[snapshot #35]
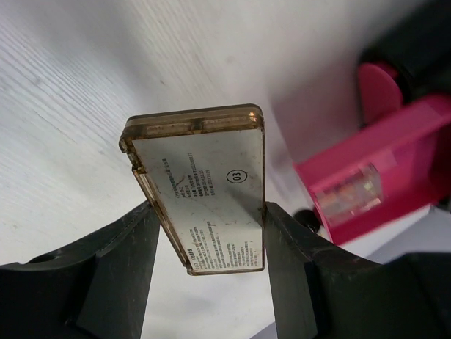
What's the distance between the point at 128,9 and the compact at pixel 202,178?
Measured point to point, the point at 128,9 and the compact at pixel 202,178 are 11.6 cm apart.
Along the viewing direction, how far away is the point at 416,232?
As far as I can tell, the point at 416,232 is 84.6 cm from the camera.
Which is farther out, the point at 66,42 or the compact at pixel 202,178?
Between the point at 66,42 and the compact at pixel 202,178, the more distant from the lens is the point at 66,42.
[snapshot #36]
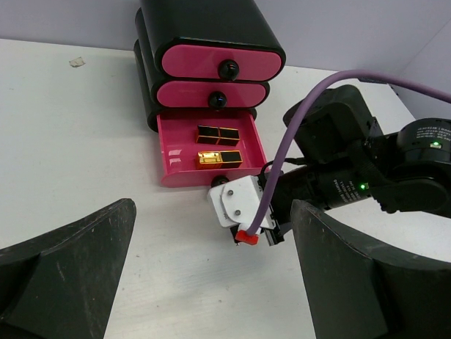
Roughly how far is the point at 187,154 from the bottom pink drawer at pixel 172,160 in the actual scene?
In the real scene, the point at 187,154 and the bottom pink drawer at pixel 172,160 are separated by 2.8 cm, point to point.
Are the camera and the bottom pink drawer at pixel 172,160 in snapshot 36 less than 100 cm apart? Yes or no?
Yes
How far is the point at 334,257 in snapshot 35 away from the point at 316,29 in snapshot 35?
The real-world distance between the point at 334,257 in snapshot 35 and the point at 316,29 in snapshot 35 is approximately 21.5 cm.
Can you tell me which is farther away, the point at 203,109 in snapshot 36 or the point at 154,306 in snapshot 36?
From the camera's viewpoint, the farther of the point at 203,109 in snapshot 36 and the point at 154,306 in snapshot 36 is the point at 203,109 in snapshot 36.
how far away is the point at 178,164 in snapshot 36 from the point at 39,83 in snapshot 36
Straight-line distance, the point at 39,83 in snapshot 36 to the point at 178,164 in snapshot 36: 27.1 cm.
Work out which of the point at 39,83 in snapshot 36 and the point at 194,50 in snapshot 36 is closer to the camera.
Of the point at 39,83 in snapshot 36 and the point at 194,50 in snapshot 36, the shallower in depth is the point at 194,50 in snapshot 36.
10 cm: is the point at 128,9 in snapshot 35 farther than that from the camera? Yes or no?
Yes
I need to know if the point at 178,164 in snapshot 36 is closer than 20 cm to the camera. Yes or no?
No
